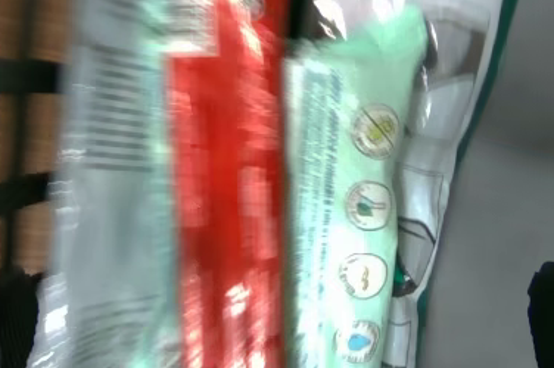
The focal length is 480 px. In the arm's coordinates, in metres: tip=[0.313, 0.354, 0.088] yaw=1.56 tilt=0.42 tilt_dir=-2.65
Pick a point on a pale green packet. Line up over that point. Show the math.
Pale green packet: at (351, 75)
Going straight down, the gripper lands at: (309, 235)
Gap right in the image ≈ 0.010 m
Gap up in the image ≈ 0.043 m
Image right, in the arm's axes = (cos(yaw), sin(yaw)) = (cos(1.56), sin(1.56)) = (0.011, 1.000)
Image up, in the arm's axes = (-sin(yaw), cos(yaw)) = (-1.000, 0.011)
Move = gap right × image right + gap up × image up = 0.010 × (0.011, 1.000) + 0.043 × (-1.000, 0.011) = (-0.043, 0.010) m
Goal = tip + move = (0.313, 0.354) + (-0.043, 0.010) = (0.270, 0.364) m
Length of the move = √((-0.043)² + 0.010²) = 0.044 m
Lined up already (within 0.02 m)? 0.044 ≥ 0.02, so no
